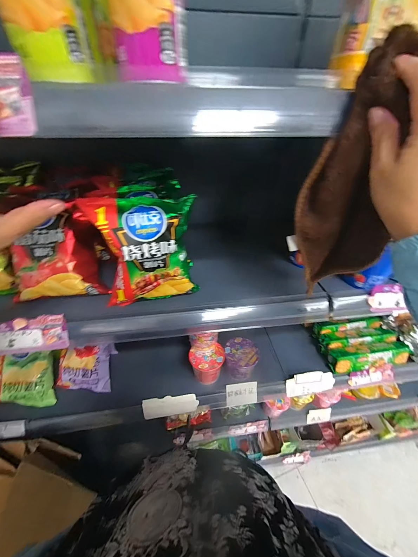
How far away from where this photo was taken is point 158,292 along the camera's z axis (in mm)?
386

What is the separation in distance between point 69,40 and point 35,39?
1.05 inches

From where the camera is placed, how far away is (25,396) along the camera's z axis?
1.876 feet

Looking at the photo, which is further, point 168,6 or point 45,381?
point 45,381

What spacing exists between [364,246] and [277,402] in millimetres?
697

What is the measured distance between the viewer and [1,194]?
1.402 feet

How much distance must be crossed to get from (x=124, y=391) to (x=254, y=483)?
0.56 meters

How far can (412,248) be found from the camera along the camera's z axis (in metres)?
0.19

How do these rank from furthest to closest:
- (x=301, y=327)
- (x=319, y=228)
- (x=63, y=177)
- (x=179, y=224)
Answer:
(x=301, y=327)
(x=63, y=177)
(x=179, y=224)
(x=319, y=228)

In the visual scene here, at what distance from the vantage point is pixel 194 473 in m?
0.27

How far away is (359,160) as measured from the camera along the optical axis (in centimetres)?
21.9

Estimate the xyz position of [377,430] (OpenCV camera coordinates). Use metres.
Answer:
(0.897, 0.809, 1.178)

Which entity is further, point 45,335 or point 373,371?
point 373,371

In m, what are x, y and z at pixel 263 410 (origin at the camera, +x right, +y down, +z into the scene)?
(0.213, 0.513, 0.861)

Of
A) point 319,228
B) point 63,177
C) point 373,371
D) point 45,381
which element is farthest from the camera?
point 373,371

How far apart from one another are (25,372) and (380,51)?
869mm

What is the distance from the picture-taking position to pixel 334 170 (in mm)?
230

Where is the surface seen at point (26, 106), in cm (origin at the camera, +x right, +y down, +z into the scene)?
(-15.4, -14.5, 18.6)

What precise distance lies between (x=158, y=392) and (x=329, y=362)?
546mm

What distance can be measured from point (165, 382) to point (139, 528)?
0.55 meters

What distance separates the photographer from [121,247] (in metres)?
0.31

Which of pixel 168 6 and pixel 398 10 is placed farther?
pixel 398 10

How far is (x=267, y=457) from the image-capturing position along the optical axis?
3.540ft
